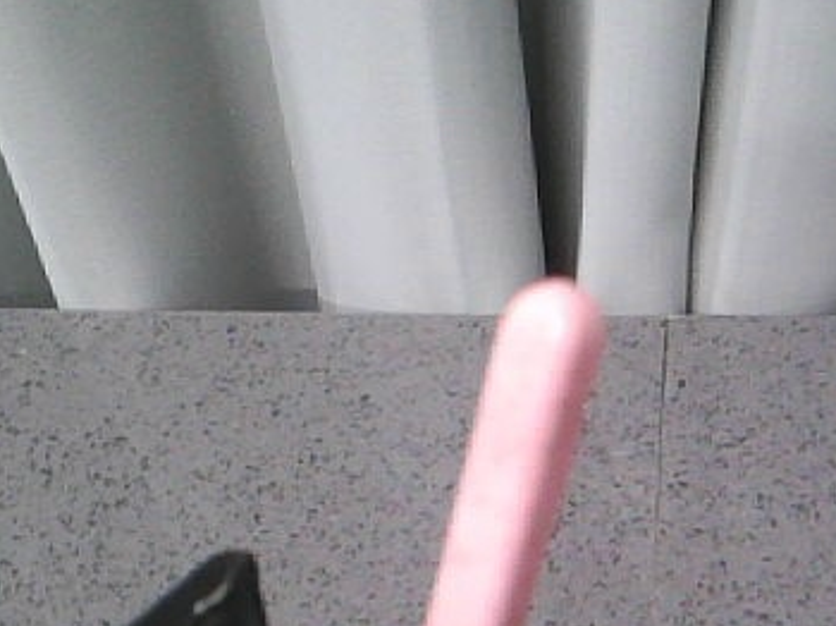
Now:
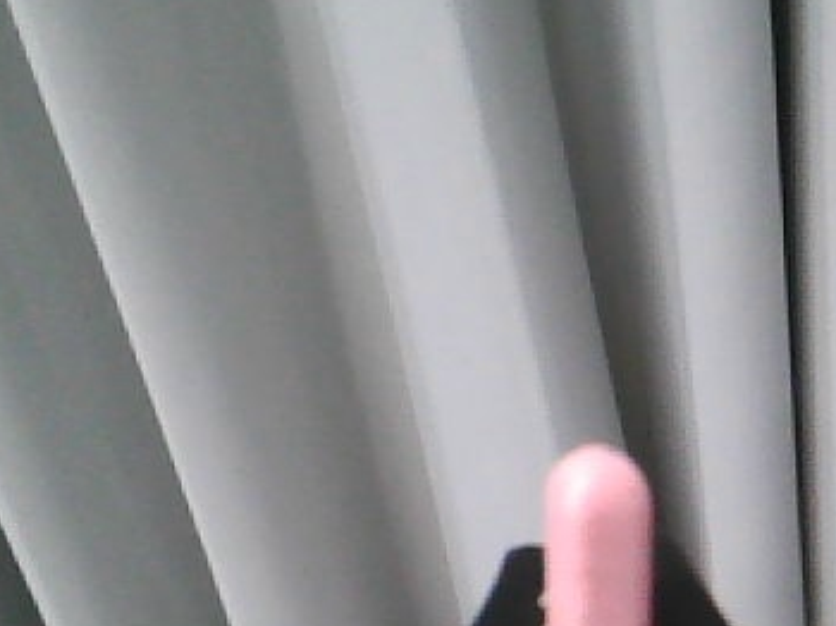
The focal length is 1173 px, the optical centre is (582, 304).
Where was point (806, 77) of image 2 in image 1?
out of view
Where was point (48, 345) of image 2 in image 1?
out of view
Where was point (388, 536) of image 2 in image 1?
out of view
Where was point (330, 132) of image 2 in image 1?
out of view
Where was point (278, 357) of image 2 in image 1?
out of view
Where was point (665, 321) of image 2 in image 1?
out of view
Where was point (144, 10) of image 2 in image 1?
out of view
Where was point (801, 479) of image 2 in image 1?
out of view
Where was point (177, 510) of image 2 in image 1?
out of view
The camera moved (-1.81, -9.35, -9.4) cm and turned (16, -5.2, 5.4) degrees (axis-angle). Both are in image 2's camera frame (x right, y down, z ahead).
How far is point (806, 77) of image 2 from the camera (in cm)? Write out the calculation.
In image 1: out of view, so can't triangulate
Estimated depth ≈ 38.6 cm
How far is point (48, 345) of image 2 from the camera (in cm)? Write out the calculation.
In image 1: out of view, so can't triangulate
Estimated depth ≈ 48.1 cm
